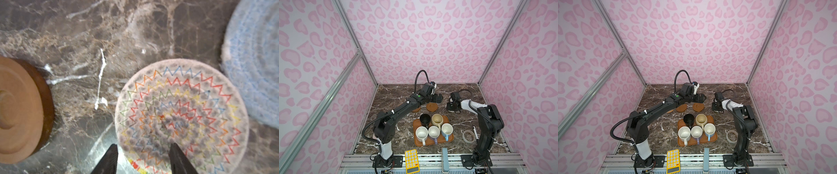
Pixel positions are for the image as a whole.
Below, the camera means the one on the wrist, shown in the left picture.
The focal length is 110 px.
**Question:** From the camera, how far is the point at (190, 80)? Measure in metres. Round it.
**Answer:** Somewhere near 0.09 m.

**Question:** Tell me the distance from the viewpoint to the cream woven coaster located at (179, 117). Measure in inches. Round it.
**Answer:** 4 in, roughly.

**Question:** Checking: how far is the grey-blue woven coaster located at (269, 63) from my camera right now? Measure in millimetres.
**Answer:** Approximately 77 mm.

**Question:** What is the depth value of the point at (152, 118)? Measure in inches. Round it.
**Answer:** 4 in or so.

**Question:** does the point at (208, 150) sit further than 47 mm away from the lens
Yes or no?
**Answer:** yes

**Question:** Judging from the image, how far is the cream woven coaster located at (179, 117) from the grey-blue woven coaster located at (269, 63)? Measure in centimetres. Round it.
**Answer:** Close to 7 cm.

